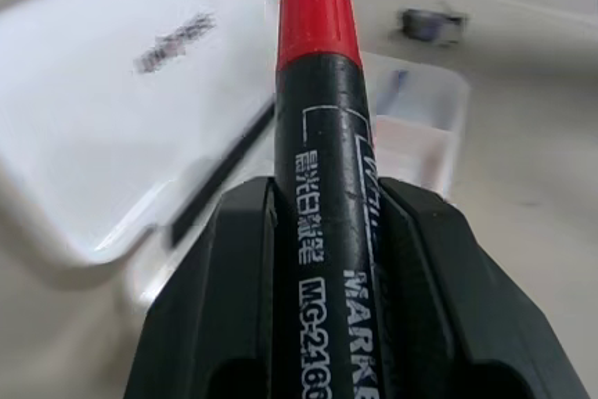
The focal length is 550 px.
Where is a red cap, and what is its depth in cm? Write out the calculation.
Location: (317, 24)
Opposite edges: (280, 21), (352, 17)
Size in pixels = √((352 - 280)² + (21 - 17)²) = 72 px
Actual size ≈ 1.7 cm
Depth = focal length × actual size / size in pixels = 550 × 1.7 / 72 = 13.0 cm
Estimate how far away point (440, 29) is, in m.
0.37
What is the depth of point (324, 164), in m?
0.09
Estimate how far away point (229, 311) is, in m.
0.06
